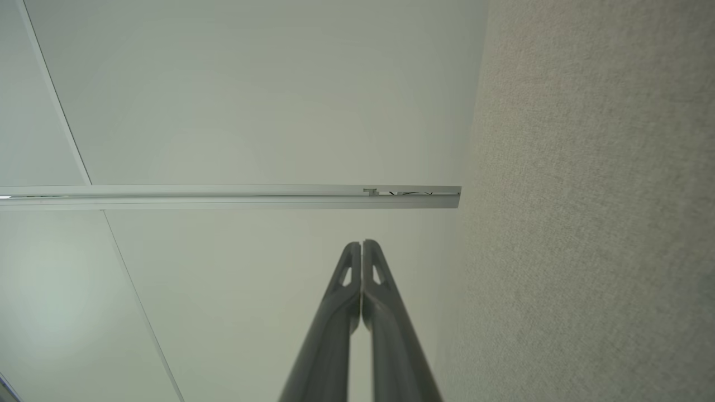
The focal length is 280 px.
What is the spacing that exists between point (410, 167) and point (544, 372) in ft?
1.878

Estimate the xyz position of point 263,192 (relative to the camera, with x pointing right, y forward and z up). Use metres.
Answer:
(-0.253, 0.747, 0.080)

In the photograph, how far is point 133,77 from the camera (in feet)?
2.083

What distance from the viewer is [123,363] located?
1012mm

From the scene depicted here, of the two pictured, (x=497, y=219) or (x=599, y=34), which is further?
(x=497, y=219)

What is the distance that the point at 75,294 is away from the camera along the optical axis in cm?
88.5

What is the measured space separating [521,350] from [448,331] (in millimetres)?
208

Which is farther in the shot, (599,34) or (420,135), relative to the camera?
(420,135)

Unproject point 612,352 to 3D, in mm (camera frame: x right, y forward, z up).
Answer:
(139, 144, -71)

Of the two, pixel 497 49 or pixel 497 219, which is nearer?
pixel 497 219

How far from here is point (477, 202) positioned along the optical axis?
0.334 meters

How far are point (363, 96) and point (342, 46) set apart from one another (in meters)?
0.114

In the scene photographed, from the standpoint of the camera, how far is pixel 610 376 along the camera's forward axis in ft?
0.473

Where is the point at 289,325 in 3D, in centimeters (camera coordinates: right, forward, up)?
(-23.0, 93.2, -34.9)

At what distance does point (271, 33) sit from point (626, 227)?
70.2 cm

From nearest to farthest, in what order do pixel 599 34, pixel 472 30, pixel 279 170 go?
pixel 599 34
pixel 472 30
pixel 279 170

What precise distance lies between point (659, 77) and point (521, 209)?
0.127 m

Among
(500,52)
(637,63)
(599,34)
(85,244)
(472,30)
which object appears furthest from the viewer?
(85,244)

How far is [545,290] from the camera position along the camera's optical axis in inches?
7.86

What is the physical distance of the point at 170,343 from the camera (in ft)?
3.224

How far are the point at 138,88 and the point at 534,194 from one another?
845 millimetres

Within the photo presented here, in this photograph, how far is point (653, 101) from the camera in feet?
0.419

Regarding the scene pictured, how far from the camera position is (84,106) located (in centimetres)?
66.2
